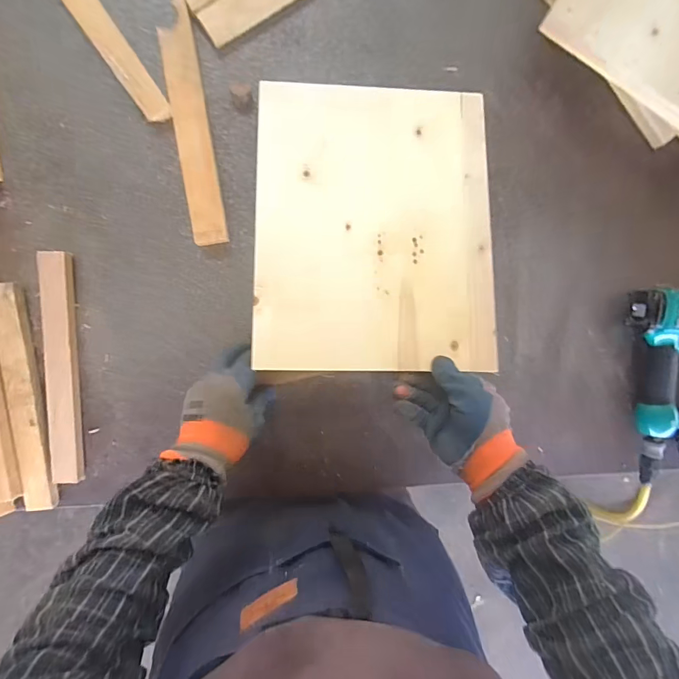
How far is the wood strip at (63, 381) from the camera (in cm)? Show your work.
Opposite edges: (54, 251), (69, 484)
Actual span: about 29.0 cm
Apparent span = sqrt((69 - 54)^2 + (484 - 251)^2) = 233 px
Focal length: about 400 px
Depth = focal length * actual span / apparent span = 400 * 29.0 / 233 = 49.8 cm
